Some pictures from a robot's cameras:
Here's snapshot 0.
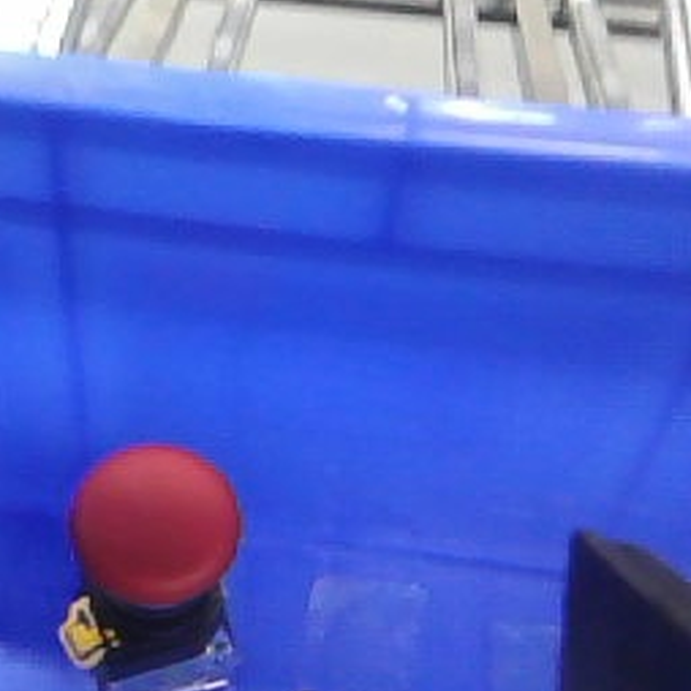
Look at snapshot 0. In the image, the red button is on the left.
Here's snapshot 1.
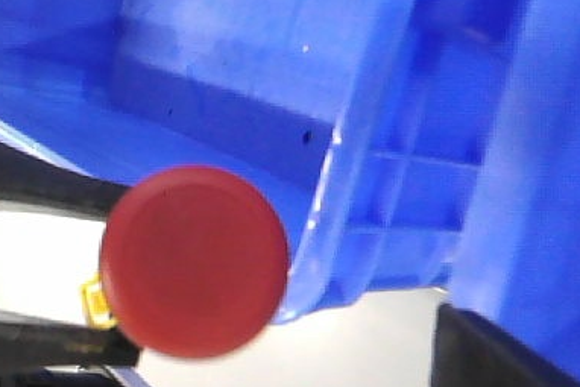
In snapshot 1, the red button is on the left.
